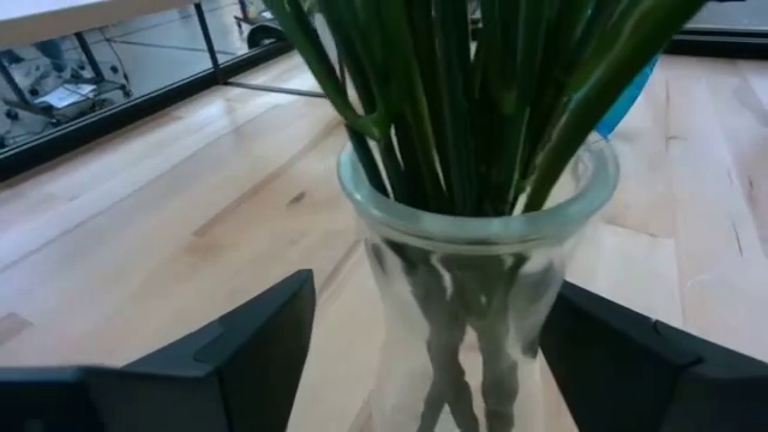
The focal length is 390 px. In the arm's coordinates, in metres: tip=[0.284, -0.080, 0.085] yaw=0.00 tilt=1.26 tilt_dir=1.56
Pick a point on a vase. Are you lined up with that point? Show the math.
Vase: pixel (471, 270)
Going straight down, the gripper lands: below the image
Gap right in the image ≈ 0.003 m
Gap up in the image ≈ -0.026 m (measured in the arm's xy plane; from this camera angle, the point appears above the landing spot)
Image right, in the arm's axes = (cos(yaw), sin(yaw)) = (cos(0.00), sin(0.00)) = (1.000, 0.000)
Image up, in the arm's axes = (-sin(yaw), cos(yaw)) = (0.000, 1.000)
Move = gap right * image right + gap up * image up = 0.003 * (1.000, 0.000) + (-0.026) * (0.000, 1.000) = (0.003, -0.026) m
New position = tip + move = (0.284, -0.080) + (0.003, -0.026) = (0.287, -0.106) m
Distance to move = sqrt(0.003^2 + (-0.026)^2) = 0.026 m
Lined up (within 0.02 m)? 0.026 >= 0.02, so no
